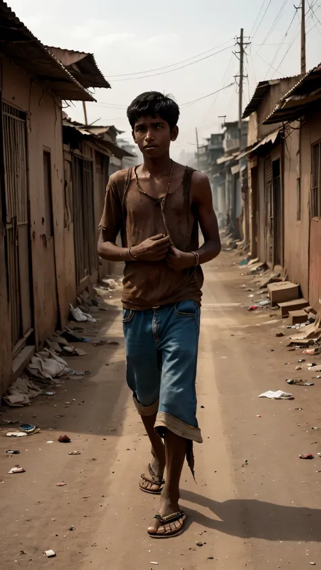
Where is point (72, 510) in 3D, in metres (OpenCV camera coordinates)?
(-0.50, 1.29, 3.94)

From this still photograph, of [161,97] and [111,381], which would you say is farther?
[111,381]

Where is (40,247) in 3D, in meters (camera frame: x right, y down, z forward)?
(-1.51, -0.47, 8.70)

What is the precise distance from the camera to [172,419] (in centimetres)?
348

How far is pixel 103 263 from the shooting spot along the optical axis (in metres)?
17.7

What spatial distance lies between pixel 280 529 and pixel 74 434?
90.8 inches

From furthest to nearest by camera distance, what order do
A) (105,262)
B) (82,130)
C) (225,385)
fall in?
(105,262) > (82,130) > (225,385)

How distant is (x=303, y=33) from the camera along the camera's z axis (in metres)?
21.4

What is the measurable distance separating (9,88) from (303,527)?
5.30 m

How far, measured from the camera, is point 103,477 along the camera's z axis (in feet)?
14.6

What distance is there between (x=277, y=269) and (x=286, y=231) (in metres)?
1.99

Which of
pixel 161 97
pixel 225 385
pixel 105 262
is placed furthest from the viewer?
pixel 105 262

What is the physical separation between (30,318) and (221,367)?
7.55 ft

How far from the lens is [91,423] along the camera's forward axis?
5.80 m

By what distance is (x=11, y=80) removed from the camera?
7.16 meters

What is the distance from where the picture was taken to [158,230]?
3676 millimetres

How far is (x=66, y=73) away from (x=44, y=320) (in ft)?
10.0

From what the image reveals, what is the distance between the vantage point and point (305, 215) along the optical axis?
11469 mm

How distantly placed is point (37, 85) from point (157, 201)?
562cm

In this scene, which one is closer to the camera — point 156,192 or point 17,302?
point 156,192

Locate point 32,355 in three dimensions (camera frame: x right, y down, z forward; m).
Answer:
(-1.44, 0.80, 7.80)

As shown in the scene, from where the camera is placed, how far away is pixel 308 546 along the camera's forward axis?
3395 millimetres

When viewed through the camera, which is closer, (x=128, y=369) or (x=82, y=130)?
(x=128, y=369)
